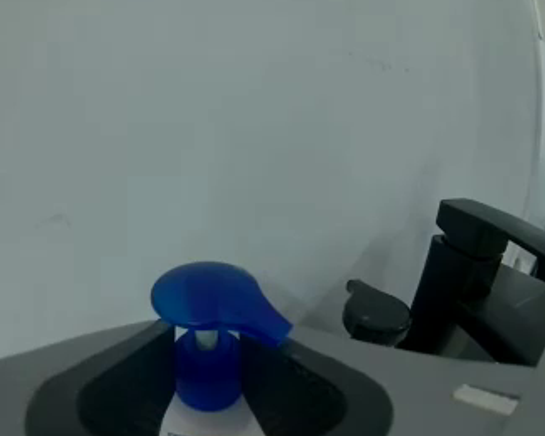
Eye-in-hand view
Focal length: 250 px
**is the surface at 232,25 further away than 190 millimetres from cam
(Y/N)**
N

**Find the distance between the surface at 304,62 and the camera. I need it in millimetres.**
I'd estimate 127 millimetres.

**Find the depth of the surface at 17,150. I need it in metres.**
Somewhere near 0.070 metres.

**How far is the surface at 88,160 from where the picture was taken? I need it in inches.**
Approximately 3.4 inches.

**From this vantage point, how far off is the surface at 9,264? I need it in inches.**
I'd say 3.1 inches.

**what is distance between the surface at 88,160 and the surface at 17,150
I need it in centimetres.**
Straight line: 3.3 centimetres.

